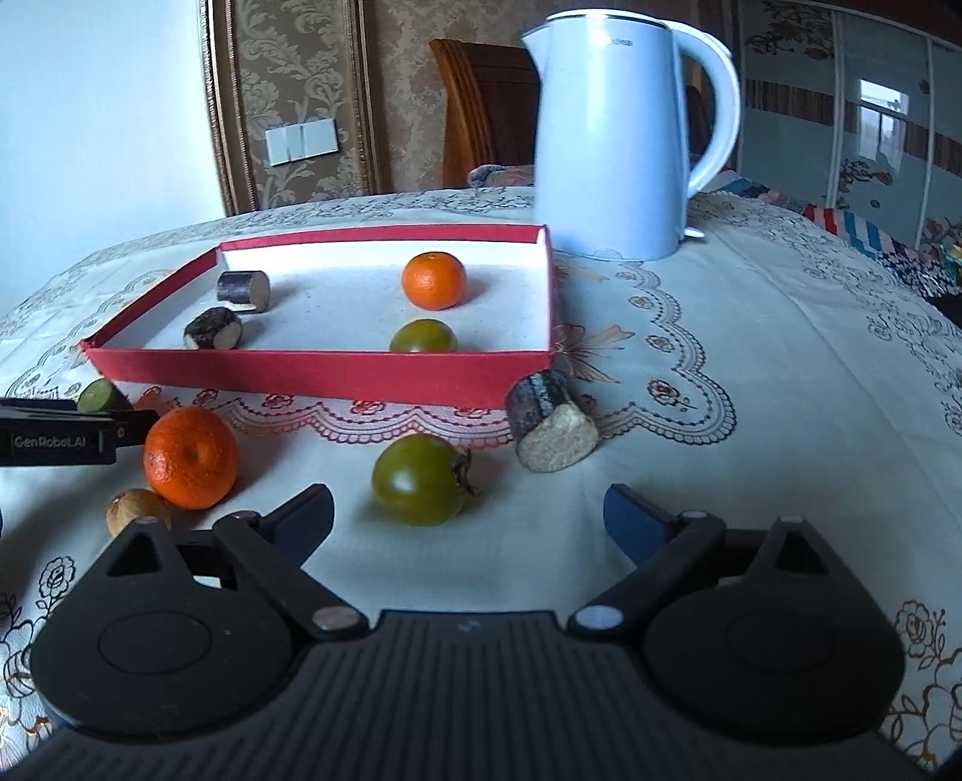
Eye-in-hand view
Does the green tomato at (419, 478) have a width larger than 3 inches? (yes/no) No
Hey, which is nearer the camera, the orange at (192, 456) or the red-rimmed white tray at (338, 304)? The orange is closest.
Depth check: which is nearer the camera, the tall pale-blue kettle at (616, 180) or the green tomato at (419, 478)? Should be the green tomato.
